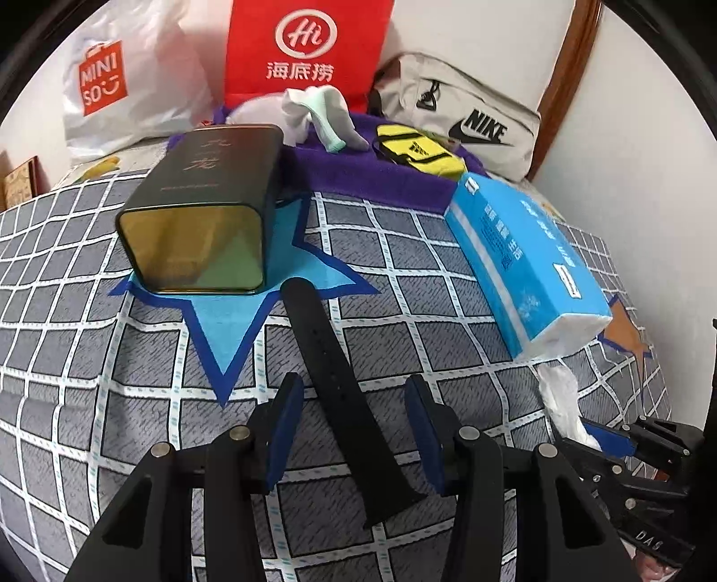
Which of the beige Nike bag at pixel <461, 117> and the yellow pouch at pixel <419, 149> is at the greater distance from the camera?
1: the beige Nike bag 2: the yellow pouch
1

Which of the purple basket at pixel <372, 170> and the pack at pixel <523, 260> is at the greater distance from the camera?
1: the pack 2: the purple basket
2

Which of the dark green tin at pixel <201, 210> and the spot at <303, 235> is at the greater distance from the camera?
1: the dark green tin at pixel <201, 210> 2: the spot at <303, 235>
2

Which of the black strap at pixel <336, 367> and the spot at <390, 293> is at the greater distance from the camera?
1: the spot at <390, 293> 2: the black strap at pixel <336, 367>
1

